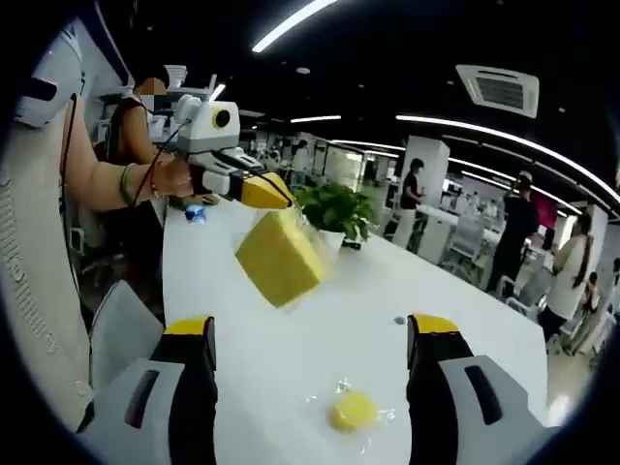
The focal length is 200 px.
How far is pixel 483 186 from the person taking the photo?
13.748 feet

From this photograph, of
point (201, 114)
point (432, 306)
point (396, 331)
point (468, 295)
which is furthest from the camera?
point (468, 295)

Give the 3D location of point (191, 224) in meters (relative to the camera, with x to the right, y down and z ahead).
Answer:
(-0.639, -0.026, 0.956)

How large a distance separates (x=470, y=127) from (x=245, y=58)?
166.26 inches

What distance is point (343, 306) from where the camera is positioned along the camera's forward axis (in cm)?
58.5

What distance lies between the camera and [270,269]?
20.2 cm

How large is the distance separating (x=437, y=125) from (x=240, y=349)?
17.783ft

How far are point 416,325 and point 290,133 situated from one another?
6501mm

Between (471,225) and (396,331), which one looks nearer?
(396,331)

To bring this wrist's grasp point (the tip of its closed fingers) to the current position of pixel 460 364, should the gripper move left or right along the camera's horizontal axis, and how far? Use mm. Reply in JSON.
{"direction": "right", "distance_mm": 45}

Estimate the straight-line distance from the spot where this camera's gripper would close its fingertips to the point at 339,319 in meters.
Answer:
0.45

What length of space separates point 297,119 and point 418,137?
3.45m

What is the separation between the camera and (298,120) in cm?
543.5

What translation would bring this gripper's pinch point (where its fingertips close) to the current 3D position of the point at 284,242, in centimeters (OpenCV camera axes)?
(-3.7, -4.2, 6.7)

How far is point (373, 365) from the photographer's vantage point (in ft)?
1.25

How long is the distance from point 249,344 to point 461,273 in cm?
319.8

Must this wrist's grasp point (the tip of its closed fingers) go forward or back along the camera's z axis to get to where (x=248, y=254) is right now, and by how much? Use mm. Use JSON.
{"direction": "forward", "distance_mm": 83}

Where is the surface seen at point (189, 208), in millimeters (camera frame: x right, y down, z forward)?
(-705, -117, 1029)

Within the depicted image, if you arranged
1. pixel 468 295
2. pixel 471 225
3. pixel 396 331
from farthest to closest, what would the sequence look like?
pixel 471 225 > pixel 468 295 > pixel 396 331

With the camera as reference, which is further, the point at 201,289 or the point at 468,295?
the point at 468,295

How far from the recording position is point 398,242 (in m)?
3.06

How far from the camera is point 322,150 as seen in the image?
5.71m

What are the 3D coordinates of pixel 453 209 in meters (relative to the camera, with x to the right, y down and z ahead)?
(3.712, -0.505, 4.392)

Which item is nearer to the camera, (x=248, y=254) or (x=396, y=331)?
(x=248, y=254)

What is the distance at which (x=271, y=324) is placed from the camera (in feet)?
1.55

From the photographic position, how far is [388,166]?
17.303 feet

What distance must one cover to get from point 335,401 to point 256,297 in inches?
14.34
